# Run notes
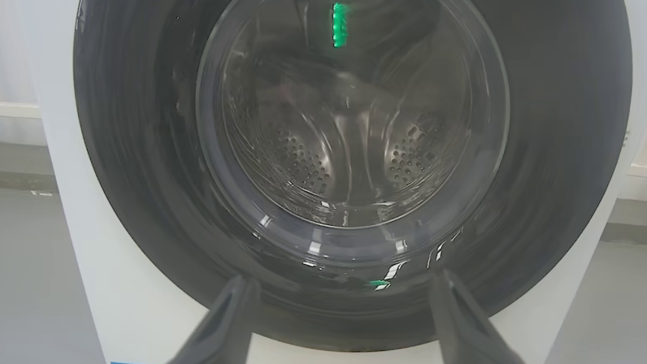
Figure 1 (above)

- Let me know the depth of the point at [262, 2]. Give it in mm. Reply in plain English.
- Looks like 374 millimeters.
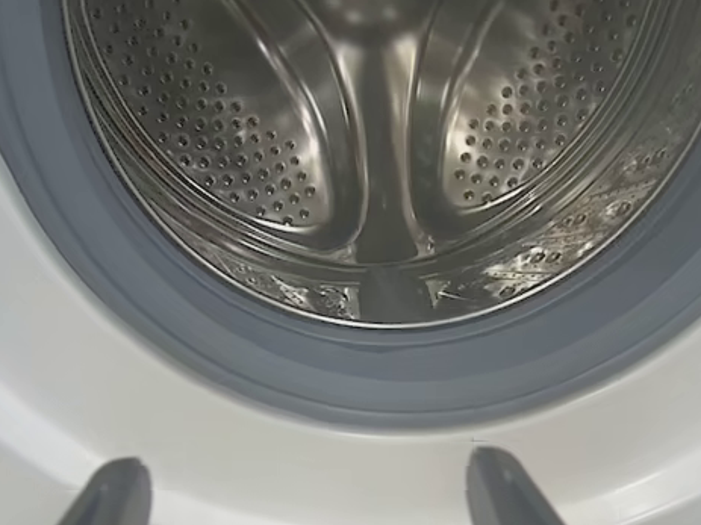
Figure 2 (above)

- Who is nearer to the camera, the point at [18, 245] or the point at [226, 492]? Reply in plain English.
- I'd say the point at [18, 245].
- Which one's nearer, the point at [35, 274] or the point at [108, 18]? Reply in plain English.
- Should be the point at [35, 274].
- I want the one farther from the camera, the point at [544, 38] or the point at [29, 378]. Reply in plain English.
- Probably the point at [544, 38].
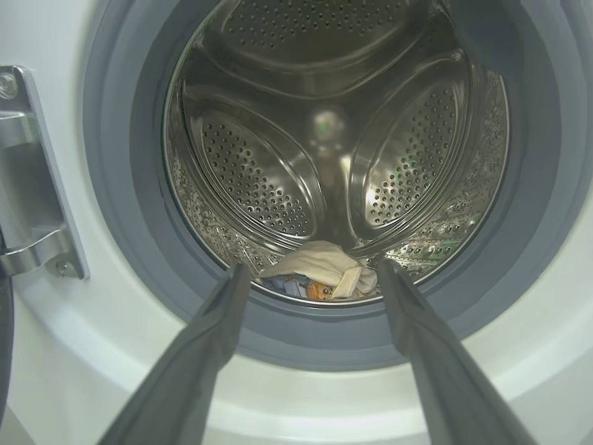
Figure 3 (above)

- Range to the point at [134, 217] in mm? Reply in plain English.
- Close to 213 millimeters.
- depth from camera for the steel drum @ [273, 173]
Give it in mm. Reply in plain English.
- 560 millimeters or so.
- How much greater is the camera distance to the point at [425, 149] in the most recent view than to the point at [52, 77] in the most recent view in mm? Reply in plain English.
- 347 millimeters behind.
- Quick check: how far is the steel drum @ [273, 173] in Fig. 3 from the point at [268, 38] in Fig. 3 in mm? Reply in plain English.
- 210 millimeters or so.
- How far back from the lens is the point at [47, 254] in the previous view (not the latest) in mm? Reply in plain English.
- That's 308 millimeters.
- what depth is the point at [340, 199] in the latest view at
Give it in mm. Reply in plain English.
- Close to 565 millimeters.
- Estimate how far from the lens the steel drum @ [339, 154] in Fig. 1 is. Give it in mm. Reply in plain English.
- I'd say 452 millimeters.
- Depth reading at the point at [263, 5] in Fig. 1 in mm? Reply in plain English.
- Looks like 376 millimeters.
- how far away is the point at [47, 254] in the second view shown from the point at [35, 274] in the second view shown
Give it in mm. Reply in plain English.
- Roughly 11 millimeters in a straight line.
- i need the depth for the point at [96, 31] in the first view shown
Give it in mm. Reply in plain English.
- That's 354 millimeters.
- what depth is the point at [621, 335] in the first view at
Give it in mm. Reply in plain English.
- I'd estimate 813 millimeters.
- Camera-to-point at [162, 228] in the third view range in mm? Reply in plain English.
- The point at [162, 228] in the third view sits about 242 millimeters away.
